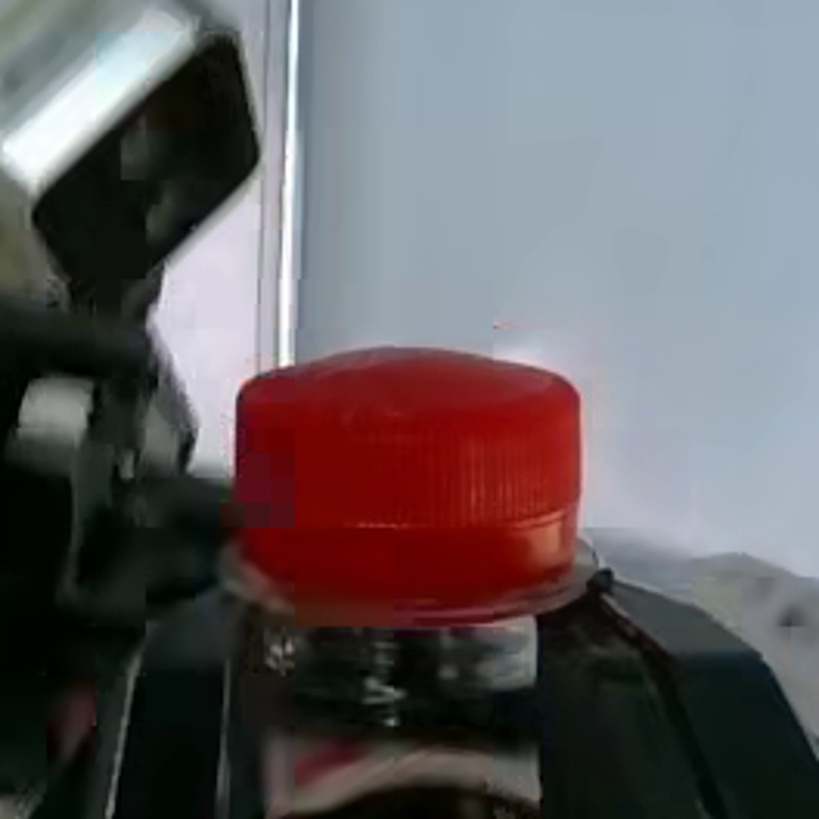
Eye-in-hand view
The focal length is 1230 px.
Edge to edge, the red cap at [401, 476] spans 24 mm.
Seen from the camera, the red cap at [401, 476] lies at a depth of 82 mm.
